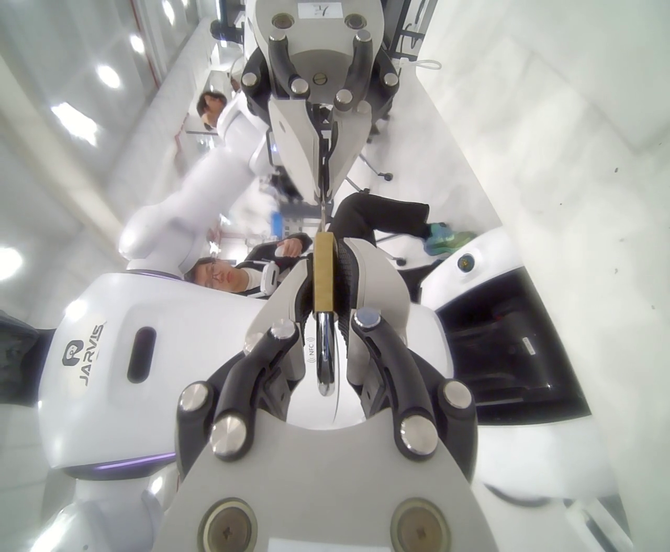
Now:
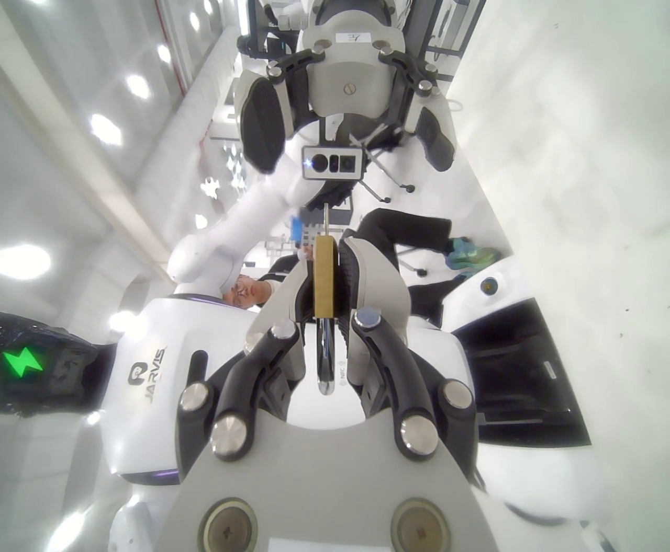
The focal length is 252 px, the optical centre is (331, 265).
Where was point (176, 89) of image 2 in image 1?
[150, 81]
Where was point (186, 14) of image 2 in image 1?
[160, 4]
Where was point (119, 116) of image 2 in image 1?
[89, 108]
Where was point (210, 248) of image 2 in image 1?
[163, 220]
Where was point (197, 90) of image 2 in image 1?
[171, 82]
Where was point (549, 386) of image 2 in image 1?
[528, 362]
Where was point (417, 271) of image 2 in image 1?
[397, 260]
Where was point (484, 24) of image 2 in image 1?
out of view
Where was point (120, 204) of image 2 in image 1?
[91, 200]
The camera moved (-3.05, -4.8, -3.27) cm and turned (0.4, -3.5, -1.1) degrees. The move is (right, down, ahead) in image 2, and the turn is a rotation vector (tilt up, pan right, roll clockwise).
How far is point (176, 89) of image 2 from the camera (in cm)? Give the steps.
Same point in image 1: (150, 81)
Lens distortion: too large to triangulate
Estimated depth: about 423.7 cm
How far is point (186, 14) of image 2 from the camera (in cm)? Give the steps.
Same point in image 1: (160, 4)
Lens distortion: too large to triangulate
Estimated depth: about 383.5 cm
